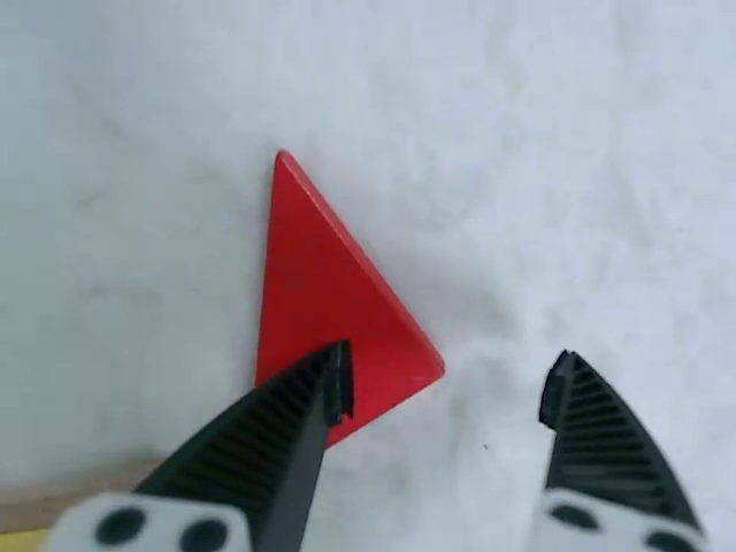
**Please estimate how far the red triangle seen at column 328, row 300 lies from pixel column 215, row 335.**
3.8 cm

**Please tell me whether pixel column 319, row 443 or the red triangle seen at column 328, row 300 is farther from the camera.**
The red triangle seen at column 328, row 300

**What's the camera's distance to pixel column 380, row 143?**
13.0 cm

**Guess how far pixel column 215, row 335 is from the lens.**
14.8 cm

**From this vantage point, how far off is pixel column 614, row 351?**
14.0 cm

